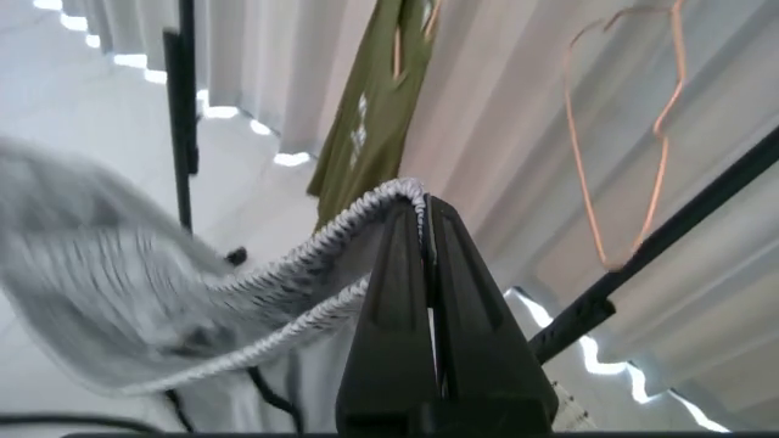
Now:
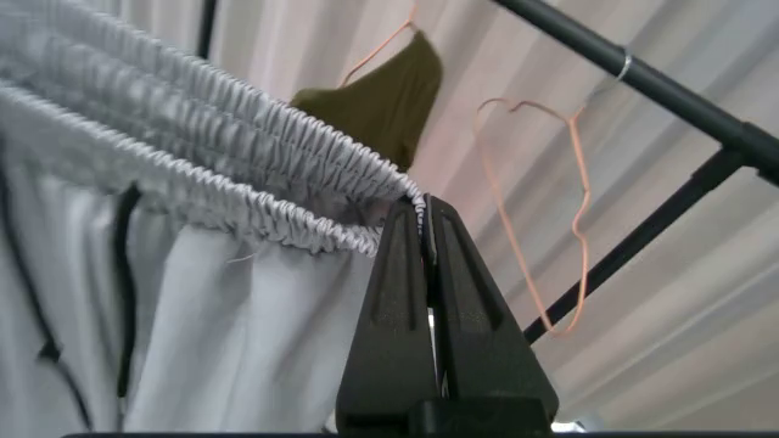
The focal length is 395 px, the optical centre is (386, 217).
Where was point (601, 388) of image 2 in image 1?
[658, 326]
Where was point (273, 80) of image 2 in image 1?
[274, 33]
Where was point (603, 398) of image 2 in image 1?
[660, 336]
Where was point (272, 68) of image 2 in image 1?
[271, 19]
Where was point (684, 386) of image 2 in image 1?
[754, 317]
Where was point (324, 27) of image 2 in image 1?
out of view
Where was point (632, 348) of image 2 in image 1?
[693, 282]
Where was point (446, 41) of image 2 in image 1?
out of view
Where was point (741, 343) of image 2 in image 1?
out of view
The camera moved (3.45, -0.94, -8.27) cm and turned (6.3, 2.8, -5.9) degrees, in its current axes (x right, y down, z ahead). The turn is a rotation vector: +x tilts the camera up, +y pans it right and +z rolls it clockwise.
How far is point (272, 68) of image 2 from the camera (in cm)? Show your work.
In image 1: (271, 19)
Lens distortion: small
Corrected for the turn = (271, 19) rotated by (-6.3, -2.8, 5.9) degrees = (274, 57)
Parallax in y = 57 - 68 = -11 px
Pixels from centre = 57 - 217 = -160 px
Depth = (focal length · move down - pixels from centre · move ahead) / parallax = (395 · (-0.94) - (-160) · (-8.27)) / (-11) = (-371.3 - 1323.2) / (-11) = -1694.5 / (-11) = 154.0 cm
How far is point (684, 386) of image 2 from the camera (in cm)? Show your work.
In image 1: (754, 317)
Lens distortion: too large to triangulate
Depth ≈ 113.6 cm
